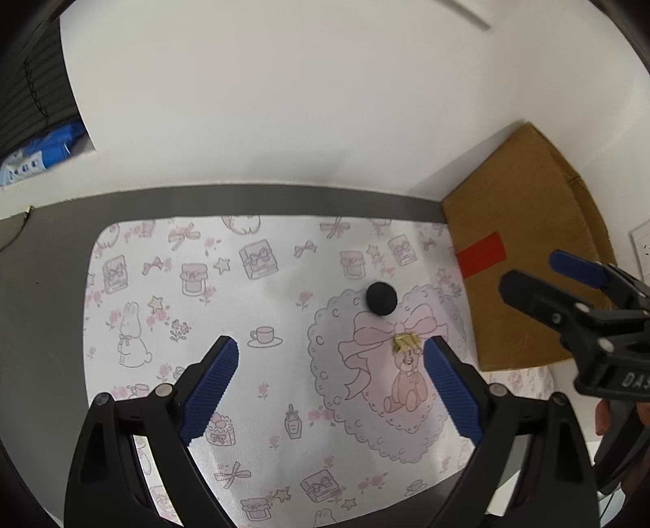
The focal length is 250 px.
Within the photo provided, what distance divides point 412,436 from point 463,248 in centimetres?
26.9

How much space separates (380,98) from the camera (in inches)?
7.69

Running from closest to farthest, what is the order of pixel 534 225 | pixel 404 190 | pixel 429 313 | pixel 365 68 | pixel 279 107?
pixel 365 68
pixel 279 107
pixel 534 225
pixel 429 313
pixel 404 190

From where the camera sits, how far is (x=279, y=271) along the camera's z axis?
10.45 inches

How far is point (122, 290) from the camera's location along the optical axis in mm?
203

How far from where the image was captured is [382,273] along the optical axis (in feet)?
0.99

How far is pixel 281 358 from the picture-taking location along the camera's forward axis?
235mm

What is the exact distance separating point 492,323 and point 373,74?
325mm

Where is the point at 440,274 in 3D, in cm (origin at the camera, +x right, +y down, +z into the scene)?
(15.4, 0.8, 33.0)

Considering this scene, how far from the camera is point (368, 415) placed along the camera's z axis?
0.24 metres

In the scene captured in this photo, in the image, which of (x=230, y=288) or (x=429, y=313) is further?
(x=429, y=313)

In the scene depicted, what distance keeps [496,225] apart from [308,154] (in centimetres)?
25.5

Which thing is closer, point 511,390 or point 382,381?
point 382,381

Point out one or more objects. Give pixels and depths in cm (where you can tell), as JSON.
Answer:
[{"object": "round black disc", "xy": [381, 298], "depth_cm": 28.1}, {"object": "dark grey table", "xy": [44, 293]}, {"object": "cardboard box", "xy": [524, 243], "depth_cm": 23.3}, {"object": "small gold binder clip", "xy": [404, 342], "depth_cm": 27.1}, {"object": "patterned mat", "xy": [252, 308], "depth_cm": 24.4}, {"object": "red tape strip", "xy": [481, 253], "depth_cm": 30.4}]

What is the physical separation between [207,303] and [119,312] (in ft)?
0.36

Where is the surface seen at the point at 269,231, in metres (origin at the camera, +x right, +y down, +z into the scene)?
(-0.069, -0.043, 0.278)

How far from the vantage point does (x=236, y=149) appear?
23.5 centimetres

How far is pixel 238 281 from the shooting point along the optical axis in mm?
249
